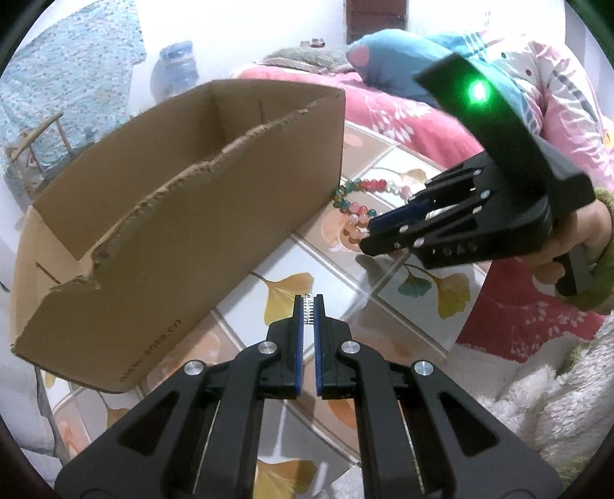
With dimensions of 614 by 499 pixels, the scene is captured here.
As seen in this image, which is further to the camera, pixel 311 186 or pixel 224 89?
pixel 224 89

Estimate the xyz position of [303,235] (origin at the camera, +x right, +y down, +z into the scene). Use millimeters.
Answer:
(-5, -8, 213)

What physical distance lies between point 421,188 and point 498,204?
159mm

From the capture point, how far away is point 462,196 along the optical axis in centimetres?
14.8

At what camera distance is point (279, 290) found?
180 millimetres

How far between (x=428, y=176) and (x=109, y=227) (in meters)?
0.411

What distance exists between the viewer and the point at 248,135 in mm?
116

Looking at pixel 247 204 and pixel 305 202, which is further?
pixel 305 202

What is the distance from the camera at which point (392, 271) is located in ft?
0.611

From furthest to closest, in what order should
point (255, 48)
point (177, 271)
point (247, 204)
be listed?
point (255, 48), point (247, 204), point (177, 271)

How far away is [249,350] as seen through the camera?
3.02 inches

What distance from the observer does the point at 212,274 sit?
151mm

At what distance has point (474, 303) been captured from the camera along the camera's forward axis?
161mm

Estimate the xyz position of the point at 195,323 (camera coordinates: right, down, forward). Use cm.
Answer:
(-8.8, 6.1, 15.9)

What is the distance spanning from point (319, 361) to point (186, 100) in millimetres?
329

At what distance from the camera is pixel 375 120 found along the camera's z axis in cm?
35.6

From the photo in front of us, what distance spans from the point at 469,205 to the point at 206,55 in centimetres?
196.9

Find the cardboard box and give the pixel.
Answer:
(165, 215)
